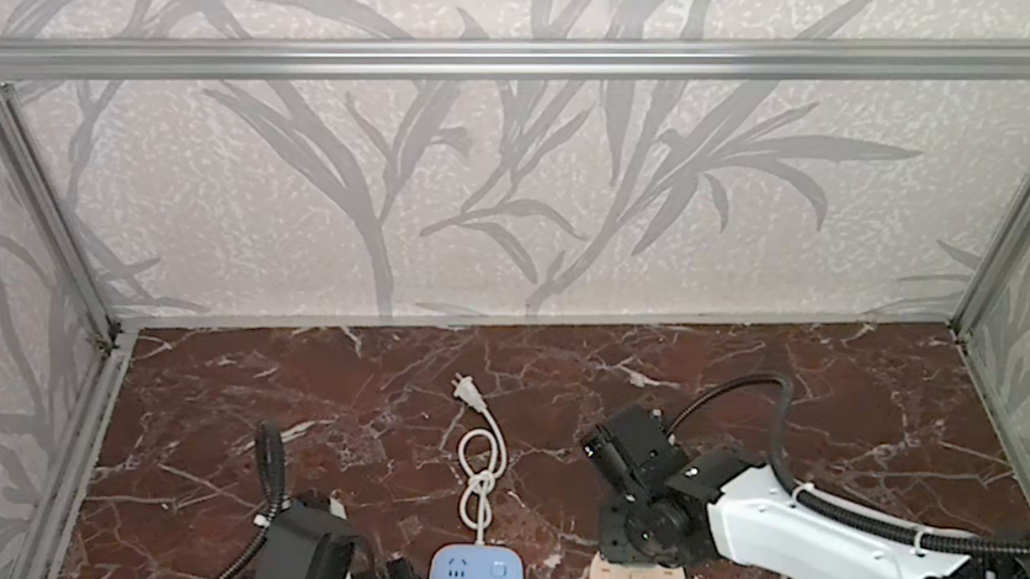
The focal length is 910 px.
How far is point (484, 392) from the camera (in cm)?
115.4
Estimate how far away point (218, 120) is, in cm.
104.1
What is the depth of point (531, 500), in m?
1.063
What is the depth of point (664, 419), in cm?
87.0
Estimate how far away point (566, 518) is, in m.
1.044
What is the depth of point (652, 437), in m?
0.758
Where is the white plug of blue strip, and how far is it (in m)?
(465, 388), 1.144 m
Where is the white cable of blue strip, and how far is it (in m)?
(481, 455), 1.102 m
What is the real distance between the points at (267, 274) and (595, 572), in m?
0.602
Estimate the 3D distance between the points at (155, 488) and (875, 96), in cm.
95.2
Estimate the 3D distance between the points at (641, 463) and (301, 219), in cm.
62.0
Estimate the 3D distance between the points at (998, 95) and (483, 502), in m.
0.747
